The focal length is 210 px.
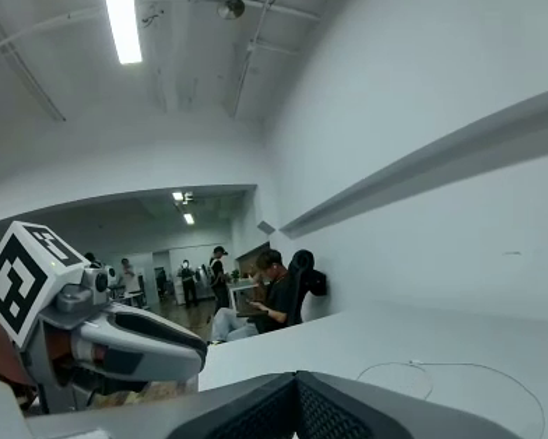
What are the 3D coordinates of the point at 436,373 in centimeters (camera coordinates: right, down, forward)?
(37.7, 34.2, 30.9)

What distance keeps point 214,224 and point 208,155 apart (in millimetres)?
2986

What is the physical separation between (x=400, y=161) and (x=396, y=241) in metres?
0.481

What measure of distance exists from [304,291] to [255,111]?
2561 mm

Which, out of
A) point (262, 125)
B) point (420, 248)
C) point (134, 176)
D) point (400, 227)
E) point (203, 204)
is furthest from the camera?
point (203, 204)

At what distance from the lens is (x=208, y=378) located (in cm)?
51.1

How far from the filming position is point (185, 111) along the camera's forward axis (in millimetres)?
2904

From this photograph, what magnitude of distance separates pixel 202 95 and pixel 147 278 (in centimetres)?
441.3

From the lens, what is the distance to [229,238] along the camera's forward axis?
5572 millimetres

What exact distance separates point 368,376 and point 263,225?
103.97 inches

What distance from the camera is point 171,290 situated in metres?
5.010

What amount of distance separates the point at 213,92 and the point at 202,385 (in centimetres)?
322.7

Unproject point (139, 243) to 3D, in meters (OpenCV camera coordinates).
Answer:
(-3.478, 0.493, 5.017)

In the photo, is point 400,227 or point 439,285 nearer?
point 439,285

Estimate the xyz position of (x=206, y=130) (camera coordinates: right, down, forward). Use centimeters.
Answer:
(-95.1, -125.9, 293.5)

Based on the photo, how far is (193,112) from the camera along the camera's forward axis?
9.639 feet

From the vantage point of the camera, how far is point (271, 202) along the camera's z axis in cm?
295.5

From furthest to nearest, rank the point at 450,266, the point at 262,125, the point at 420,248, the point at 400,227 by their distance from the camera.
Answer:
the point at 262,125 > the point at 400,227 > the point at 420,248 > the point at 450,266

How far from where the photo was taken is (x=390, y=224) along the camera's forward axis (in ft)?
3.923

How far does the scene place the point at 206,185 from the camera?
2.769m

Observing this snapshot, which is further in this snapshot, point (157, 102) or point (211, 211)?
point (211, 211)

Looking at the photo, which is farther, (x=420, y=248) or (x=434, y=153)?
(x=420, y=248)

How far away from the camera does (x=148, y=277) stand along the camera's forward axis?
16.179 feet
